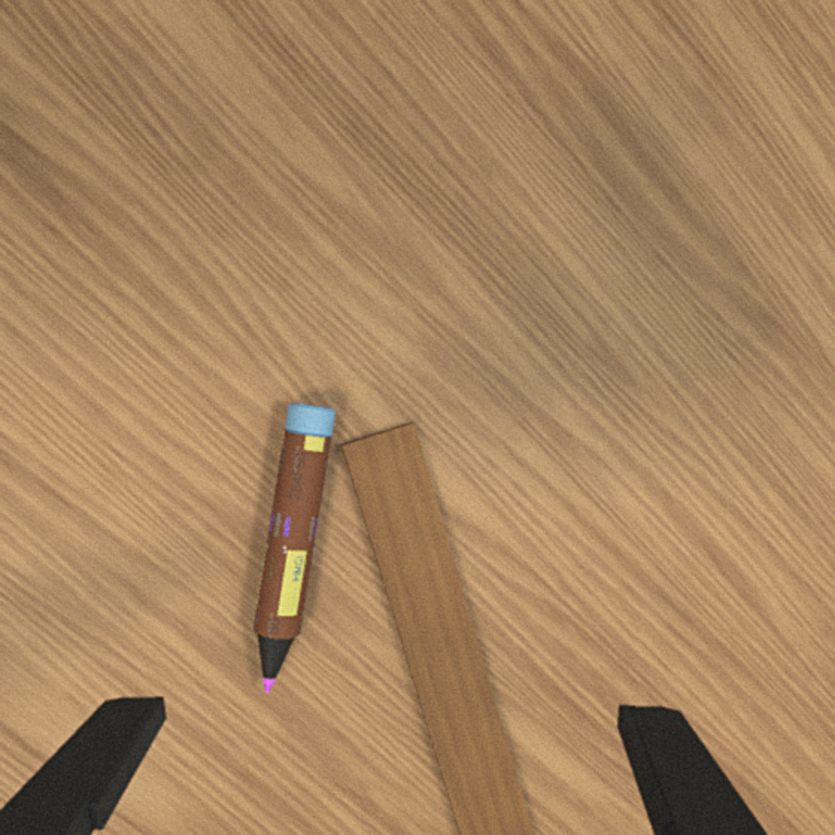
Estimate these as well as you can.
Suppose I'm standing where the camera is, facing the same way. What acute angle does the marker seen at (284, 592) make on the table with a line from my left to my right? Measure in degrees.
81
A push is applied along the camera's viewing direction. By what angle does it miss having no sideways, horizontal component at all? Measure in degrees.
13
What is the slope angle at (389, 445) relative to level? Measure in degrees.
0
